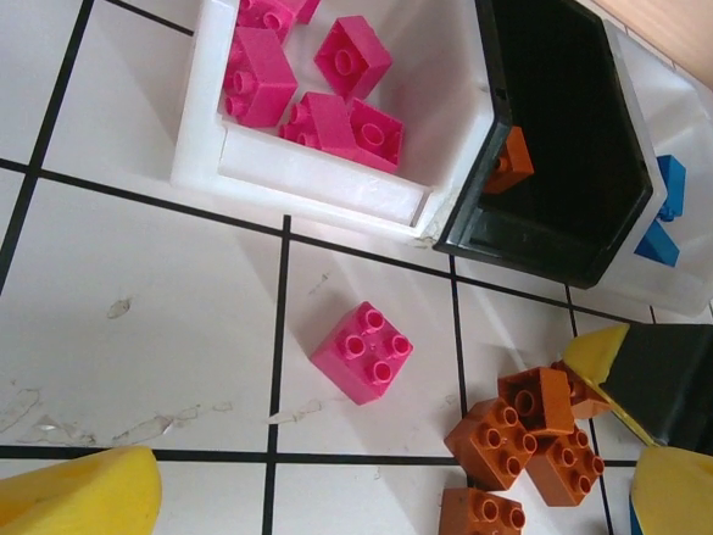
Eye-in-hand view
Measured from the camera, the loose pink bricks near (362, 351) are 19.9cm away.
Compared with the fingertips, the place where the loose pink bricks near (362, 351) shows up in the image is higher.
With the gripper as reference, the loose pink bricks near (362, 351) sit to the left.
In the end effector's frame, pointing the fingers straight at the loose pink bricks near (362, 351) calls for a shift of 1.2cm left and 3.7cm down.
